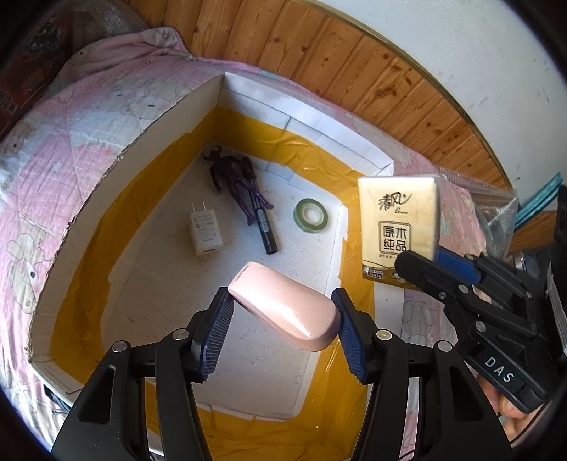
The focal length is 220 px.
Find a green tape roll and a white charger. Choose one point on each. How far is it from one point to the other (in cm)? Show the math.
Green tape roll: pixel (311, 215), depth ≈ 29.0 cm
White charger: pixel (206, 230), depth ≈ 21.4 cm
Offset in the image plane ≈ 11.9 cm
Depth offset = 29.0 - 21.4 = 7.6 cm
Total distance = √(offset in the image plane² + depth offset²) = √(11.9² + 7.6²) = 14.1 cm
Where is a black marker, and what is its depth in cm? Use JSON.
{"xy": [260, 216], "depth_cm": 25.3}
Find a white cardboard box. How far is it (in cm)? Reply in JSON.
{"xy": [142, 141], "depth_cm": 11.9}
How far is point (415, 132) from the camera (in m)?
0.51
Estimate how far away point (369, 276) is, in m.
0.15
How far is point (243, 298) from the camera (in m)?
0.10
